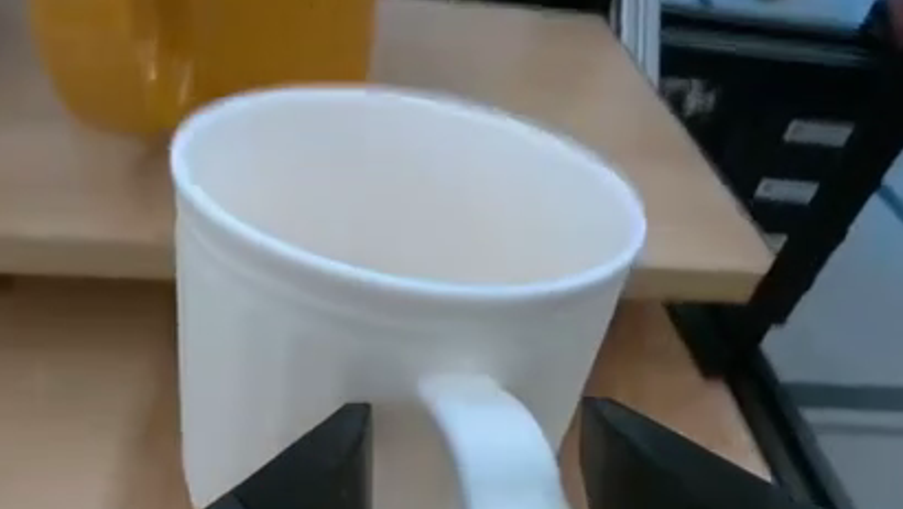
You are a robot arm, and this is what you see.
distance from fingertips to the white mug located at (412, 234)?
Approx. 67 millimetres
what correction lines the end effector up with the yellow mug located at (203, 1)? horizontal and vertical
63 millimetres left, 67 millimetres up
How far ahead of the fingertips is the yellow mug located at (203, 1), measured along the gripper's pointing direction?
Approx. 101 millimetres
